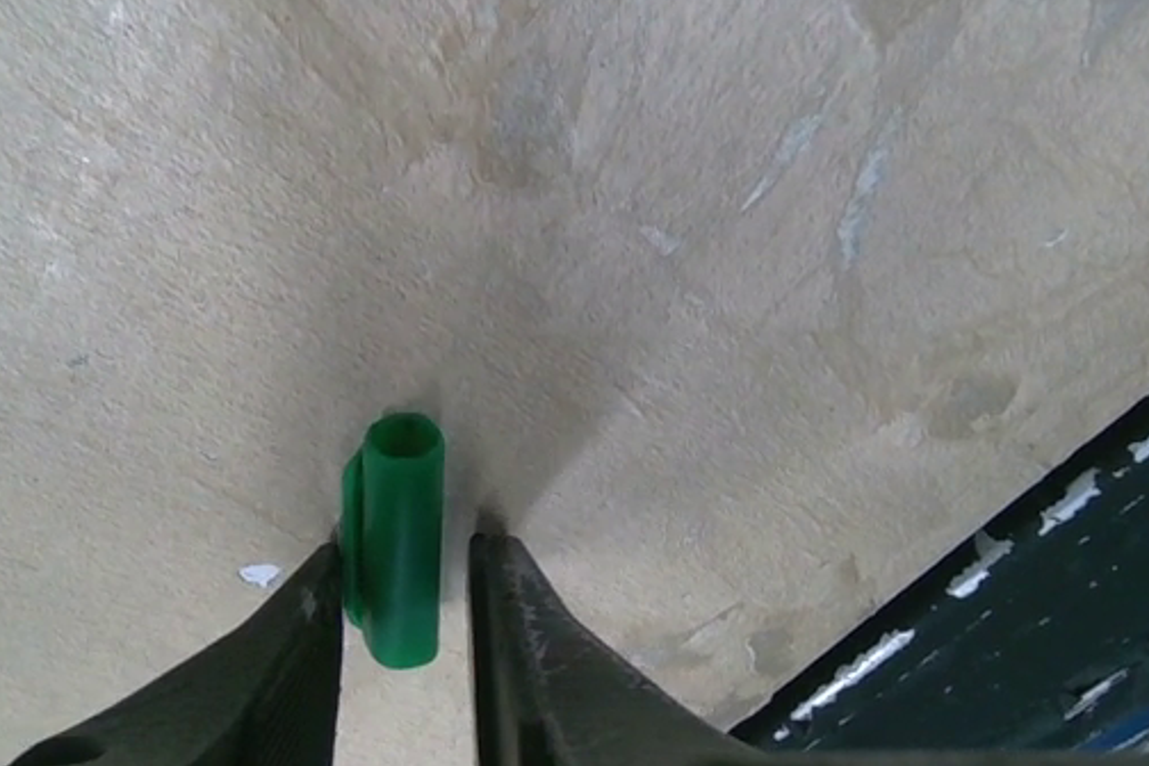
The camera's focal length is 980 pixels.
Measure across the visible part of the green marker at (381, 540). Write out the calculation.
True size: about 1.5 cm
Edge pixels: (340, 538), (440, 543)
Size in the image = sqrt((440 - 340)^2 + (543 - 538)^2) = 100 px
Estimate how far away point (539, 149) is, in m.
0.112
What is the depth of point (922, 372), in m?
0.137
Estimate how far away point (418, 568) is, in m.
0.140
